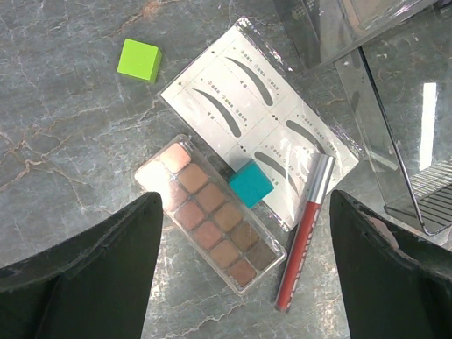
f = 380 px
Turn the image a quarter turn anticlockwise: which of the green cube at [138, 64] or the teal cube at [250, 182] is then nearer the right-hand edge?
the teal cube

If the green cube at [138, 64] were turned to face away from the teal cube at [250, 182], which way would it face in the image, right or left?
left

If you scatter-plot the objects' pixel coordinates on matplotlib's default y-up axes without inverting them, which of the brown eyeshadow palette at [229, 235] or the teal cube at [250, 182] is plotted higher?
the brown eyeshadow palette

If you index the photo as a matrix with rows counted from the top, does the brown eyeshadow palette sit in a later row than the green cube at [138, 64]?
yes

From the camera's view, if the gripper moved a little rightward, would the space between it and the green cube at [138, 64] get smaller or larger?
larger

